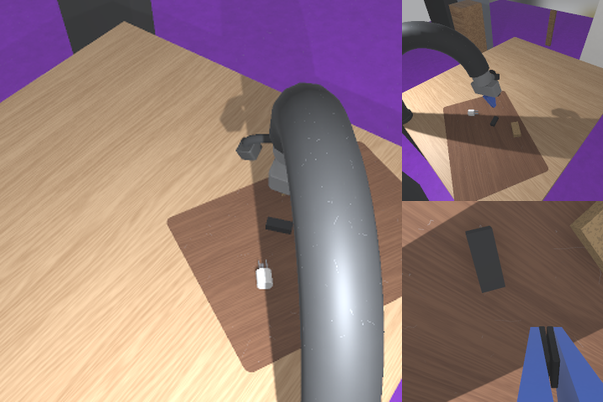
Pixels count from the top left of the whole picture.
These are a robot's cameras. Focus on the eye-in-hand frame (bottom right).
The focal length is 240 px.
From the lens, the block at x=485, y=258 is about 7.3 inches away.
Measured from the camera, the surface at x=584, y=306 is 9.4 inches away.
Looking through the camera, the surface at x=422, y=362 is about 9.2 inches away.
The surface at x=573, y=229 lies at roughly 7.8 inches from the camera.
The camera is separated from the surface at x=459, y=332 by 8.9 inches.
The distance between the lens and the surface at x=435, y=289 is 8.0 inches.
